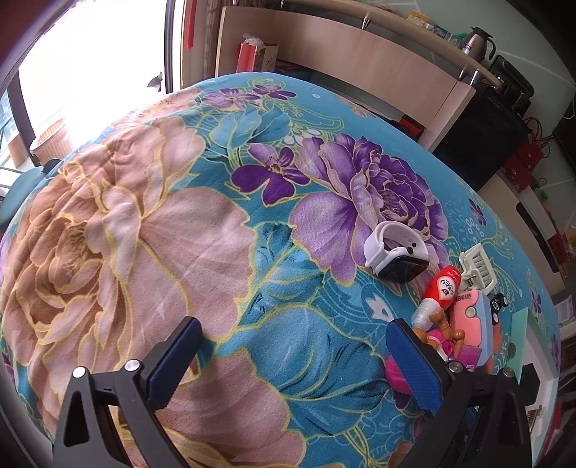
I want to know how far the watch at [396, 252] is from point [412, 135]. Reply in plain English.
The segment joining the watch at [396, 252] and point [412, 135] has a length of 133.8 cm.
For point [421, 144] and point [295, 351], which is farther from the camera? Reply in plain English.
Of point [421, 144] and point [295, 351], the more distant from the viewpoint is point [421, 144].
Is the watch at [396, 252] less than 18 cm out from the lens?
yes
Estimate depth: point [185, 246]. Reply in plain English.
From the viewpoint of this photo, point [185, 246] is 13.3 cm away.
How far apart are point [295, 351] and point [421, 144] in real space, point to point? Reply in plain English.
Measured in 3D, the distance from point [295, 351] to point [421, 144] is 121.2 cm.
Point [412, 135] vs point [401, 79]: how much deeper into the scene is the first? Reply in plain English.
The extra depth of point [412, 135] over point [401, 79] is 21.6 cm.
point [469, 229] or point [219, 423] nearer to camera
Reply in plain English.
When point [469, 229] and point [219, 423] are compared by distance to the camera, the closer is point [219, 423].
